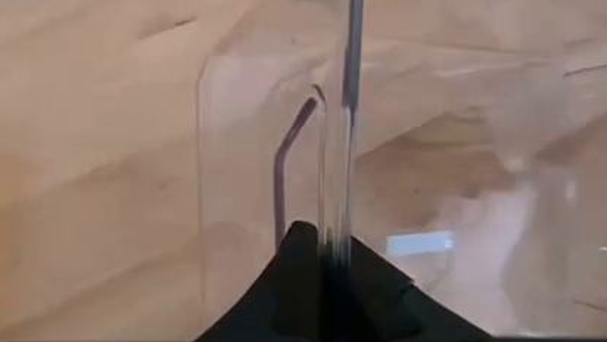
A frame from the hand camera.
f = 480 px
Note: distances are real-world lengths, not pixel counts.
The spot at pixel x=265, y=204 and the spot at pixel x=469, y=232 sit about 12.1 cm from each other.
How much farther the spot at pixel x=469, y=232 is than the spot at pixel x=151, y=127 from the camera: 6.6 cm.
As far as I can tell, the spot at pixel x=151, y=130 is 20.8 cm from the camera.
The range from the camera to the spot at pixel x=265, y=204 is 22.8 cm.
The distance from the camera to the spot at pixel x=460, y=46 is 27.0 cm.
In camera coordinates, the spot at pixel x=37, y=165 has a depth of 19.1 cm.
